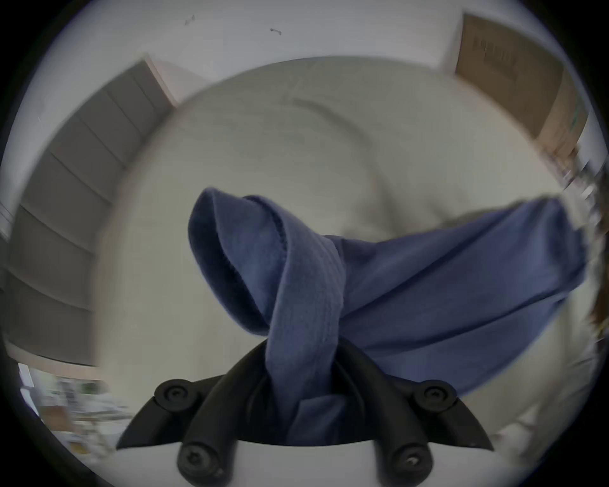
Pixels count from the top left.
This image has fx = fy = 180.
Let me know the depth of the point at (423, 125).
22.0 centimeters

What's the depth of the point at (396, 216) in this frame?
16.9 centimeters

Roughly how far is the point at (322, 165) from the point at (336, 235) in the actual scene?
10.0 centimeters

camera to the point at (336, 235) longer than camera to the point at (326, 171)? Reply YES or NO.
NO

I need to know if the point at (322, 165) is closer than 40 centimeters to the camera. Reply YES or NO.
YES

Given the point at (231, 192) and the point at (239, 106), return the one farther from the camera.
the point at (239, 106)

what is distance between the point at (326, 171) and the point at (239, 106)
35.7 centimeters

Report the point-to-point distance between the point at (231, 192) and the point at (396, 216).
20.6 centimeters

